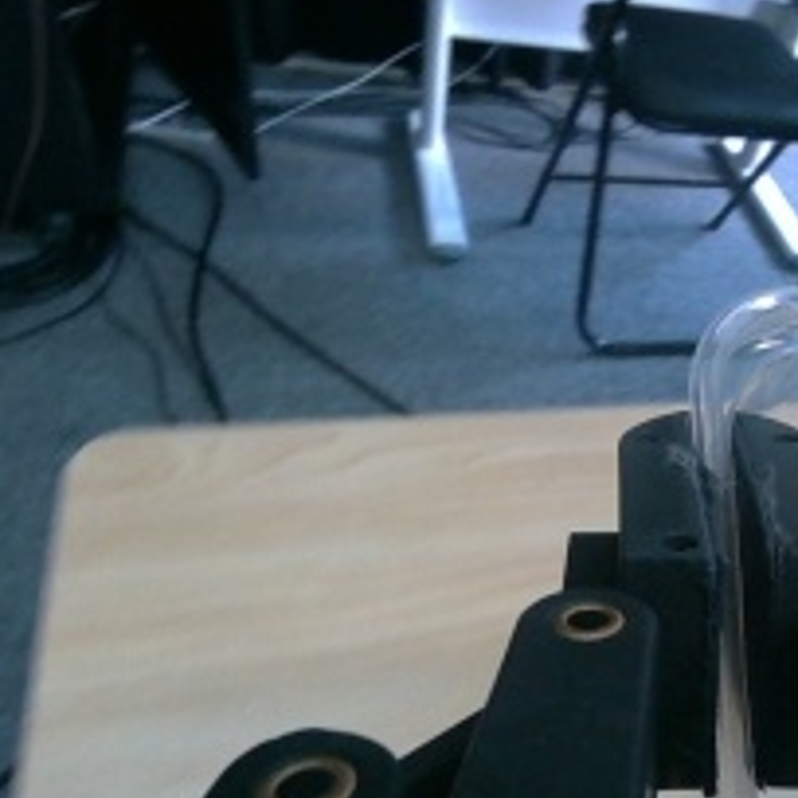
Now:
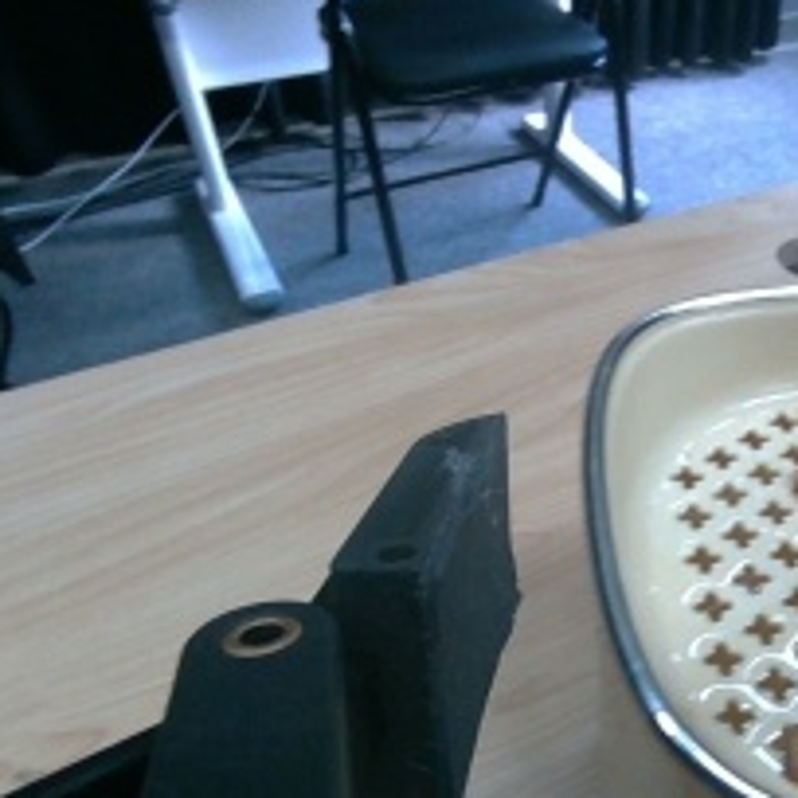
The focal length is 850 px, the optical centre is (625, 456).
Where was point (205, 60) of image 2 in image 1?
[462, 10]
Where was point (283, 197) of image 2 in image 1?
[482, 150]
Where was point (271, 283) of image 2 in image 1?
[458, 235]
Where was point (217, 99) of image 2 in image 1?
[458, 47]
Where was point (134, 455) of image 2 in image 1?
[503, 515]
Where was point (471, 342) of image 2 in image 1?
hidden
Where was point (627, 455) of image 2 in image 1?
out of view
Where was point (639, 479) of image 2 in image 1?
out of view
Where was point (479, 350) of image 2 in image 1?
hidden
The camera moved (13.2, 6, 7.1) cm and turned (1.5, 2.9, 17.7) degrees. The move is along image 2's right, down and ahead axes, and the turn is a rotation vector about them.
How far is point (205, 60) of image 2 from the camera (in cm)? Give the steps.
In image 1: (462, 10)
Lens distortion: small
With the camera's turn undone = (462, 10) rotated by (-1.5, -2.9, -17.7) degrees = (294, 108)
Shift in x = 294 - 205 = 89 px
Pixels from centre = 294 - 625 = -331 px
Depth = (focal length * move right - pixels from centre * move ahead) / shift = (850 * 13.2 - (-331) * 7.1) / 89 = (11220 - (-2350.1)) / 89 = 13570.1 / 89 = 152.5 cm
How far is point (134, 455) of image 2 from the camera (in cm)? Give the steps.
In image 1: (503, 515)
Lens distortion: small
With the camera's turn undone = (503, 515) rotated by (-1.5, -2.9, -17.7) degrees = (487, 579)
Shift in x = 487 - 134 = 353 px
Pixels from centre = 487 - 625 = -138 px
Depth = (focal length * move right - pixels from centre * move ahead) / shift = (850 * 13.2 - (-138) * 7.1) / 353 = (11220 - (-979.8)) / 353 = 12199.8 / 353 = 34.6 cm
